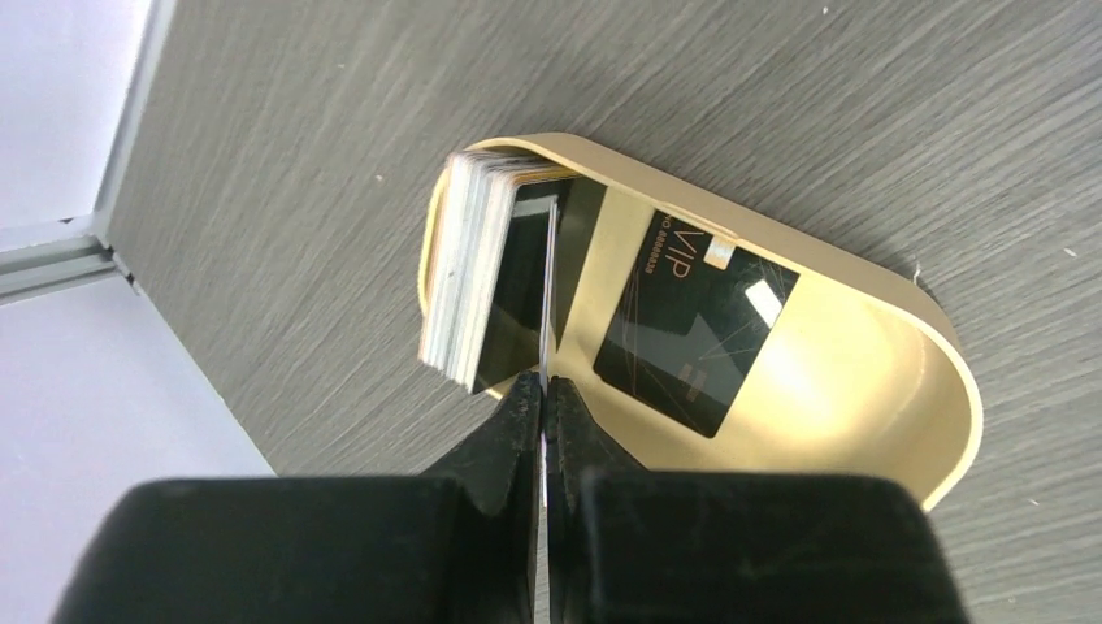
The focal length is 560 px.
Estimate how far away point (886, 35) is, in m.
0.162
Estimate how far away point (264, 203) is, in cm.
32.8
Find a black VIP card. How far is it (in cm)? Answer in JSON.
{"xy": [706, 291], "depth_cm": 21.0}
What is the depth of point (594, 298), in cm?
23.6
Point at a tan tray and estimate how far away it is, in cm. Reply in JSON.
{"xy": [859, 395], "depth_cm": 19.6}
